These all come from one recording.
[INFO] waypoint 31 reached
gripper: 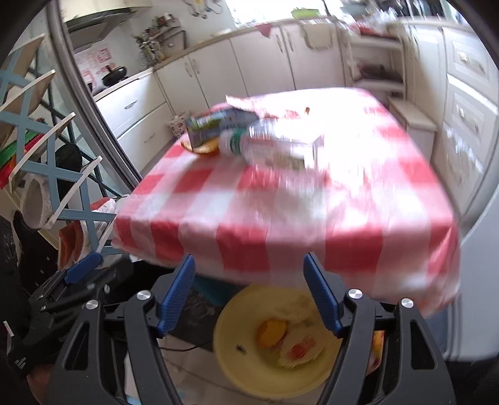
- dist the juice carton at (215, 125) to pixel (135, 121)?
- Around 51.3 inches.
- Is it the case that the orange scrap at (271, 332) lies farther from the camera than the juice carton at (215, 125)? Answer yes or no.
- yes
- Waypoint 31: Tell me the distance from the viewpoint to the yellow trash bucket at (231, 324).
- Depth: 12.2 inches.
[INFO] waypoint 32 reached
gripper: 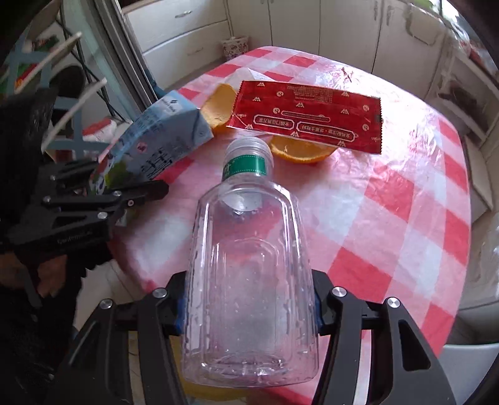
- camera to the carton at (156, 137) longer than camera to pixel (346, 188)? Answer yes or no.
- no
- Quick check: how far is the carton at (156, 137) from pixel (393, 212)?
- ~8.2 inches
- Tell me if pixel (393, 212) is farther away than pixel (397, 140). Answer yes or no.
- no
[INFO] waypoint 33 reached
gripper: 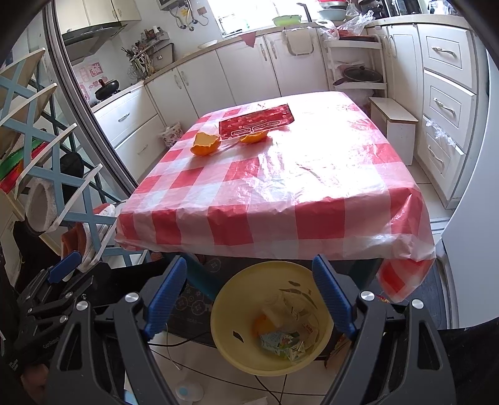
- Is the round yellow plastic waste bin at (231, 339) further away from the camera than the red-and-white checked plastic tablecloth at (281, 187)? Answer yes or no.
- yes
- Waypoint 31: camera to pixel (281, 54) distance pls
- 38.0 inches from the camera.
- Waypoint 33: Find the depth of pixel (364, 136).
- Estimated at 10.4 inches.
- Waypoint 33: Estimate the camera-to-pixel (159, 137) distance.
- Close to 60.2 inches.
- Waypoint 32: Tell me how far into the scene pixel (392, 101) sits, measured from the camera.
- Its depth is about 8.5 inches.
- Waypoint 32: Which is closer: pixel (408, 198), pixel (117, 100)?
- Pixel (408, 198), I think.
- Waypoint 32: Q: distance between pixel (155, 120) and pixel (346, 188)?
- Roughly 6.6 inches.
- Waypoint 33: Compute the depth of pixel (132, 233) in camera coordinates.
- 12.1 inches from the camera.
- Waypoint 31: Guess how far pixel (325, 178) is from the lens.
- The camera is 8.3 inches from pixel (325, 178).
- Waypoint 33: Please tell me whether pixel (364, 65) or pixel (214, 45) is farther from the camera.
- Pixel (214, 45) sits farther back.
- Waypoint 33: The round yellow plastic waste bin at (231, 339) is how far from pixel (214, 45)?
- Somewhere around 63.5 inches.
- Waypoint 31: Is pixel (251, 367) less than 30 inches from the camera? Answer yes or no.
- yes
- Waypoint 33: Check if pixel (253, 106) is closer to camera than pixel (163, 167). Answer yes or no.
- no
